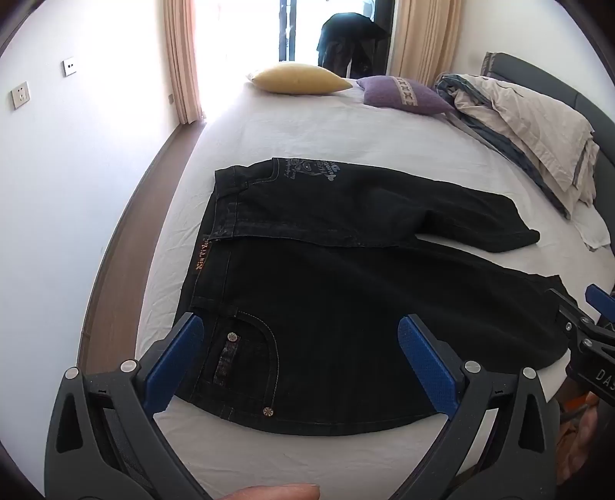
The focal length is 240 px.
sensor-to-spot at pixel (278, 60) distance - 82.9 inches.
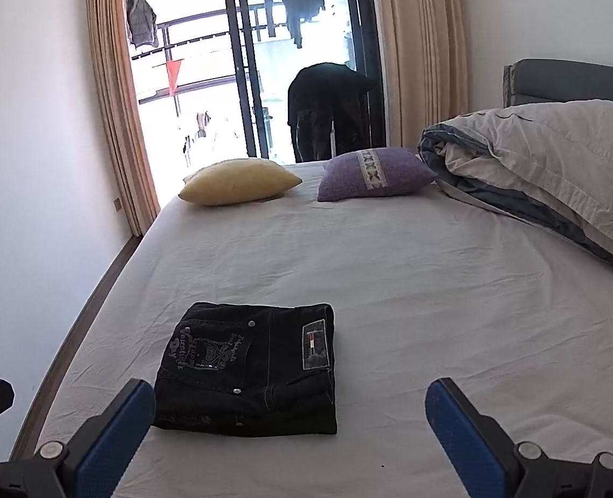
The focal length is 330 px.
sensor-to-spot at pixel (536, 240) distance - 33.3 inches.
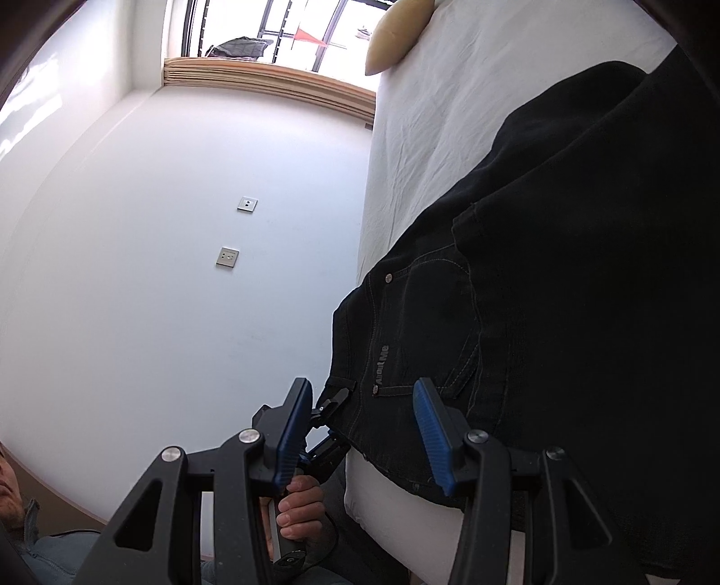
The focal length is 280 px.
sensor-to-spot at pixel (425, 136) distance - 13.1 inches.
